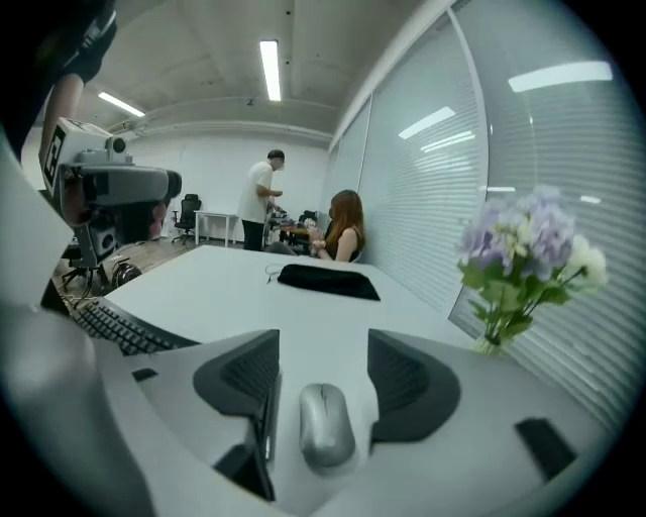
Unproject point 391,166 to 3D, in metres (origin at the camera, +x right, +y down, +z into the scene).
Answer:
(0.419, -0.569, 0.823)

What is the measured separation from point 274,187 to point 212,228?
178.8 centimetres

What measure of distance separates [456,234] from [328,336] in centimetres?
52.6

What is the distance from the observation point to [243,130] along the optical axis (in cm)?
268.4

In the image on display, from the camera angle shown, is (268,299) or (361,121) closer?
(268,299)

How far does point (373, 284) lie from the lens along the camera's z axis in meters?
0.615

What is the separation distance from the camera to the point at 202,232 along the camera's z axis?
3139 mm

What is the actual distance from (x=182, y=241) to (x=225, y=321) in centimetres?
400.6

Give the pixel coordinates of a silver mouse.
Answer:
(325, 428)

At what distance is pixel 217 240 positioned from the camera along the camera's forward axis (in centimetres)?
322.9

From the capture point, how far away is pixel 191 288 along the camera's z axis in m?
0.339

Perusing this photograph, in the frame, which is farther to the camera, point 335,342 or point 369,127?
point 369,127

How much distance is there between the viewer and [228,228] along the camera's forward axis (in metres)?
3.170

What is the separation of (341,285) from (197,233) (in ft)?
12.373

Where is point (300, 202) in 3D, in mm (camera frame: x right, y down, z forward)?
(-531, -1236, 3298)

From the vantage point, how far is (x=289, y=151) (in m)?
2.965

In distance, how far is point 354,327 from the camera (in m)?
0.327

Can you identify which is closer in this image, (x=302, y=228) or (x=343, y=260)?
(x=343, y=260)
